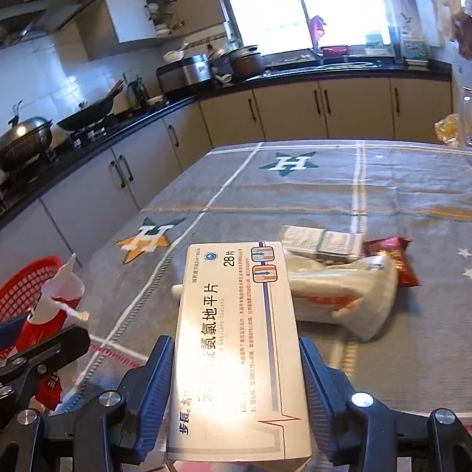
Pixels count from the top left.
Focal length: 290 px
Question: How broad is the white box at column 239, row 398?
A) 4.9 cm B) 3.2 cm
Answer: A

